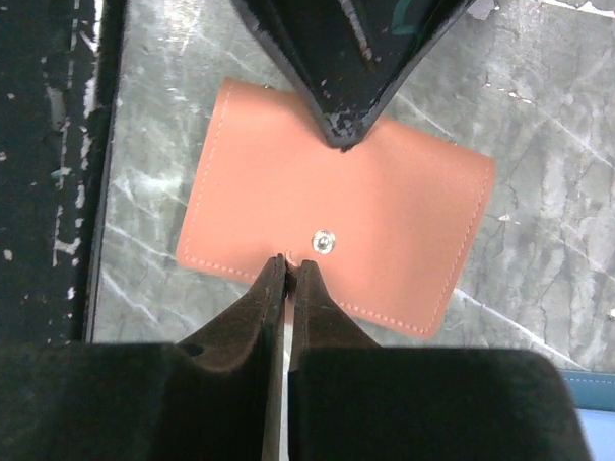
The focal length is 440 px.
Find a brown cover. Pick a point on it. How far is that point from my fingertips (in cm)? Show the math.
Where the fingertips would meet: pixel (293, 271), depth ~ 14.9 cm
Brown cover: pixel (393, 195), depth ~ 16.3 cm
Forward = object depth - fingertip depth = 16.3 - 14.9 = 1.4 cm
Right of the fingertips ~ 3.6 cm
Down from the fingertips ~ -2.6 cm
Distance = sqrt(forward**2 + right**2 + down**2) = sqrt(1.4**2 + 3.6**2 + (-2.6)**2) = 4.7 cm
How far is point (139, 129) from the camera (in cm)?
17.3
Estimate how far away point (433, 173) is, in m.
0.16
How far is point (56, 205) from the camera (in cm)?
17.9
